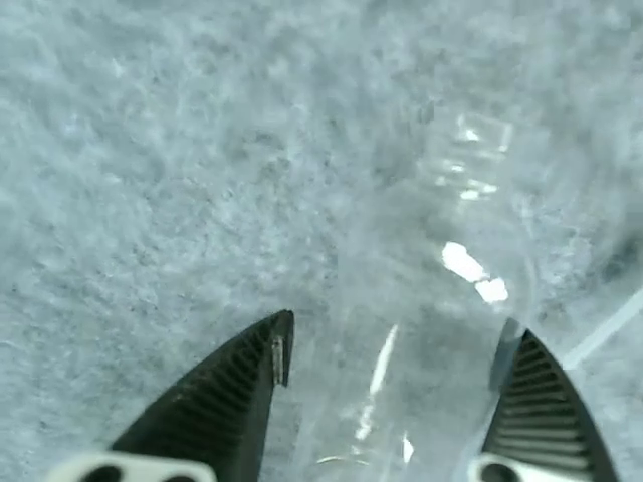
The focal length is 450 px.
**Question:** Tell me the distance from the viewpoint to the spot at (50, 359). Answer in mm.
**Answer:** Roughly 130 mm.

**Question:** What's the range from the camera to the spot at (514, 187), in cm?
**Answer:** The spot at (514, 187) sits about 10.9 cm away.

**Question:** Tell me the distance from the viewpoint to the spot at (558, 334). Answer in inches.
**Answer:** The spot at (558, 334) sits about 4.9 in away.

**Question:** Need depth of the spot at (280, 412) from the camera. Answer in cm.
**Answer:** Looks like 13.5 cm.

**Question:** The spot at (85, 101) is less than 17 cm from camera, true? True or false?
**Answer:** True.

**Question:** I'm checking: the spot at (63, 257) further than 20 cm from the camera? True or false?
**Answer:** False.

